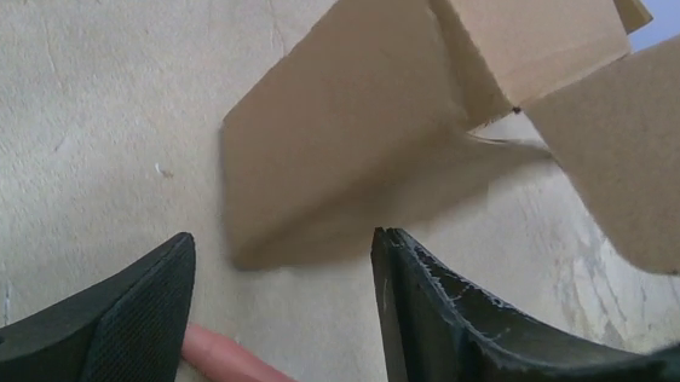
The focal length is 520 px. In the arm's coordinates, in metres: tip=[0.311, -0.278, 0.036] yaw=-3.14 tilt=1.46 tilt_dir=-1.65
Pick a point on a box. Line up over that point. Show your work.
Box: pixel (476, 29)
Spot straight below the gripper: (292, 235)
Offset right in the image ≈ 0.007 m
Offset up in the image ≈ 0.027 m
Image right, in the arm's axes = (cos(yaw), sin(yaw)) = (cos(-3.14), sin(-3.14)) = (-1.000, -0.002)
Image up, in the arm's axes = (-sin(yaw), cos(yaw)) = (0.002, -1.000)
Move = offset right × image right + offset up × image up = 0.007 × (-1.000, -0.002) + 0.027 × (0.002, -1.000) = (-0.007, -0.027) m
New position = tip + move = (0.311, -0.278) + (-0.007, -0.027) = (0.304, -0.305) m
Length of the move = √((-0.007)² + (-0.027)²) = 0.028 m
Lined up already (within 0.02 m)? 0.028 ≥ 0.02, so no
